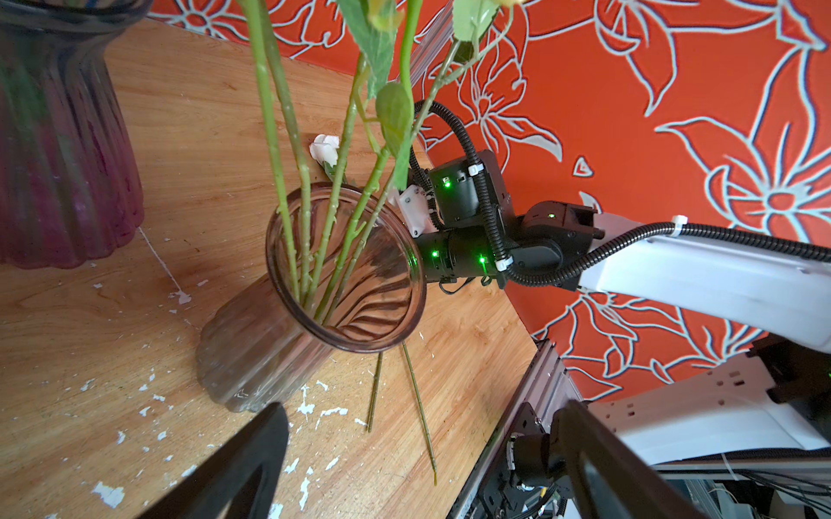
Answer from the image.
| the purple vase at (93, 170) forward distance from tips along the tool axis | 13.4 cm |
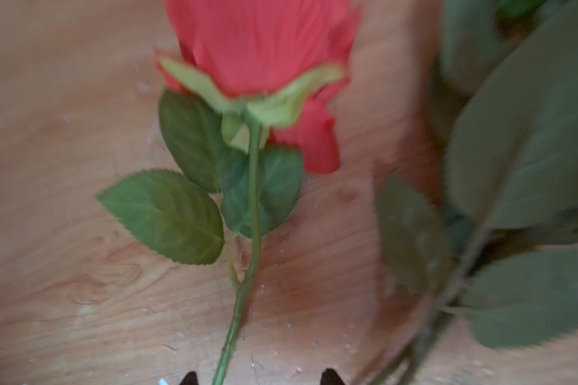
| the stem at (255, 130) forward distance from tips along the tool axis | 5.6 cm |
